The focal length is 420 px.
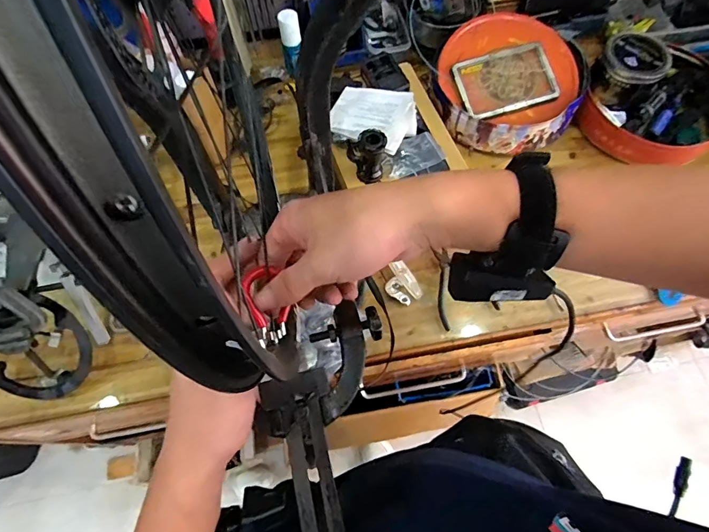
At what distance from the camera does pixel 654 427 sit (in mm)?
1442

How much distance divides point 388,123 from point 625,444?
1411mm

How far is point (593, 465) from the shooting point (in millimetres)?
1389

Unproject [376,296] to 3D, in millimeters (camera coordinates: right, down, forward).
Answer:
(37, 51, 696)

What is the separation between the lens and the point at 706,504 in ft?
4.56

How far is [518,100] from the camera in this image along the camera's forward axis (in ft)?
2.68

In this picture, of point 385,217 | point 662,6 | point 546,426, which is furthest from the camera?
point 546,426

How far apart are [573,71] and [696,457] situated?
1.41 metres

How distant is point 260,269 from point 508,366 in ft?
3.00

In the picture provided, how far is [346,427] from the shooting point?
950 mm

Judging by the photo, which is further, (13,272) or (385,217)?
(13,272)

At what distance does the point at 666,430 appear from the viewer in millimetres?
1424

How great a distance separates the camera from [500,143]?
2.664 feet

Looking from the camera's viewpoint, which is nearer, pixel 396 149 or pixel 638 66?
pixel 396 149

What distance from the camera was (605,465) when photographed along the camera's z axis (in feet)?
4.60

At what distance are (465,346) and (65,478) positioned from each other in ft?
5.00

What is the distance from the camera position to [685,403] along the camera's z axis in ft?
4.81

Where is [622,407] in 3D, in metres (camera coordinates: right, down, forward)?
(0.945, 0.498, 1.462)

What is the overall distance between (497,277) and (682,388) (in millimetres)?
1639

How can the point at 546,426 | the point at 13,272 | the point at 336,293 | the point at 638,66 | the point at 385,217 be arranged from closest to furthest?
1. the point at 385,217
2. the point at 336,293
3. the point at 13,272
4. the point at 638,66
5. the point at 546,426

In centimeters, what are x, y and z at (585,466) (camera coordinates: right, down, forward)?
(77.3, 67.3, 139.3)

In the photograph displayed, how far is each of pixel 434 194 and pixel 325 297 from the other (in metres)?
0.11
